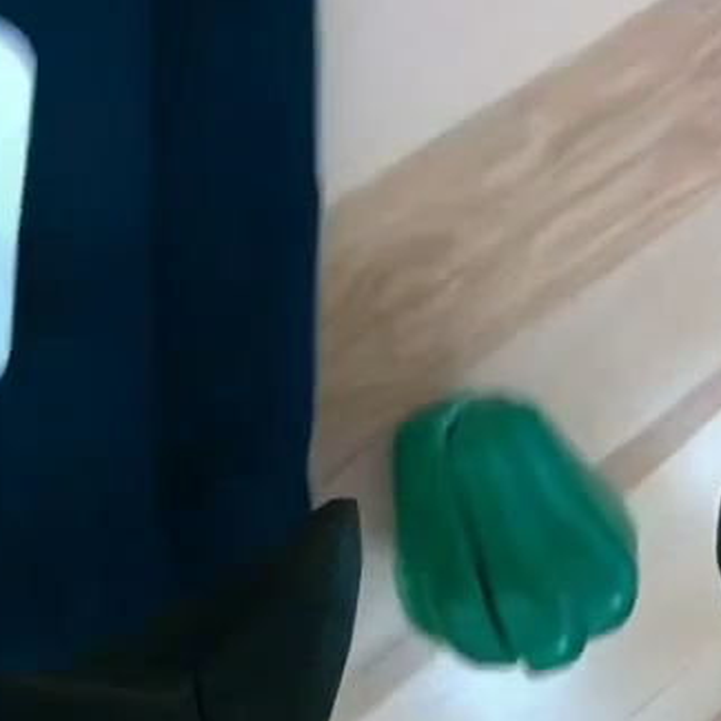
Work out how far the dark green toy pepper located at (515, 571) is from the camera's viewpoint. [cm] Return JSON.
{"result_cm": 12.9}
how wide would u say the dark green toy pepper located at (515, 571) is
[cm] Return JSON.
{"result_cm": 4.5}
